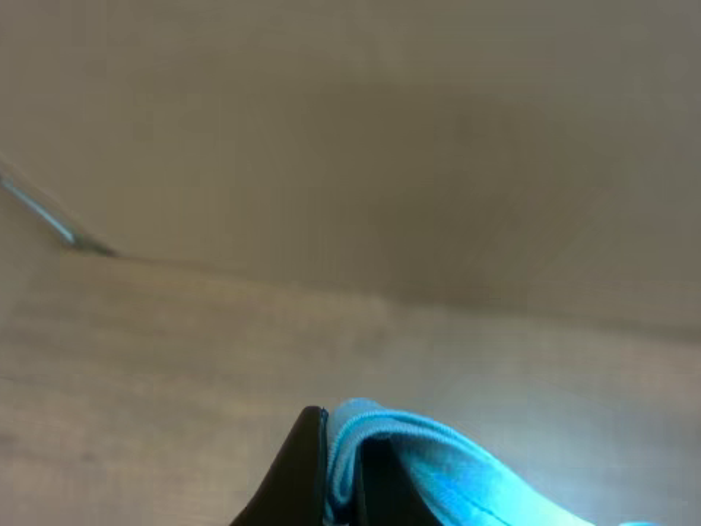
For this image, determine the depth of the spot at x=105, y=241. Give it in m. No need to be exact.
0.63 m
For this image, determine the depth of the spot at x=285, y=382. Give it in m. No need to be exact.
0.55 m
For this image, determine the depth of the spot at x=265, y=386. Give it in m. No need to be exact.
0.55 m
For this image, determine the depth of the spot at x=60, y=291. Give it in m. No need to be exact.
0.65 m
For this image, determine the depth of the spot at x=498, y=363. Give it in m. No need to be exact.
0.54 m
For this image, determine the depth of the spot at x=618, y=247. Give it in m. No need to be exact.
0.41 m
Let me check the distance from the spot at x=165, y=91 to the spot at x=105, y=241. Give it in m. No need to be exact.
0.37 m
